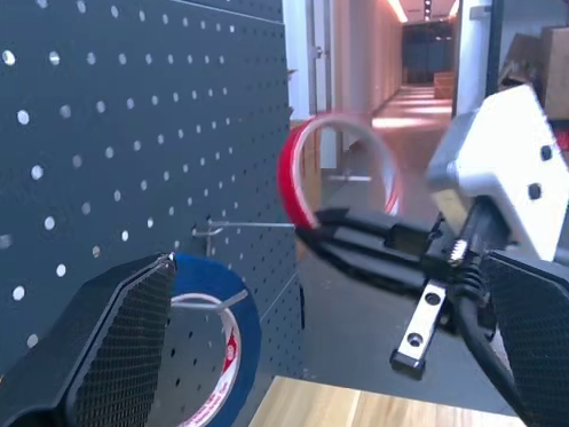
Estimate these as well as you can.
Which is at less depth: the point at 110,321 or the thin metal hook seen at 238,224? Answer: the point at 110,321
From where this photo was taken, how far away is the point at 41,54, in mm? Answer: ~207 mm
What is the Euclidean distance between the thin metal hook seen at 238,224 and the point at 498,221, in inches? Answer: ~10.5 in
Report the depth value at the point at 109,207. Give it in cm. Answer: ~25.2 cm
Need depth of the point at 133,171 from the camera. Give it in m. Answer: ~0.271 m
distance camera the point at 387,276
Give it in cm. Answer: ~17.5 cm
